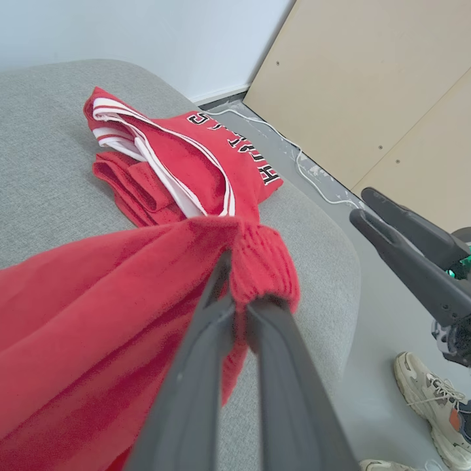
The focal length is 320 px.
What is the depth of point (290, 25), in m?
1.01
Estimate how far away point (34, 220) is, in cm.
26.3
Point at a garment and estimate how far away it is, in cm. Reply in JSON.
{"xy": [183, 171], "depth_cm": 32.5}
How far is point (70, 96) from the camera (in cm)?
40.7
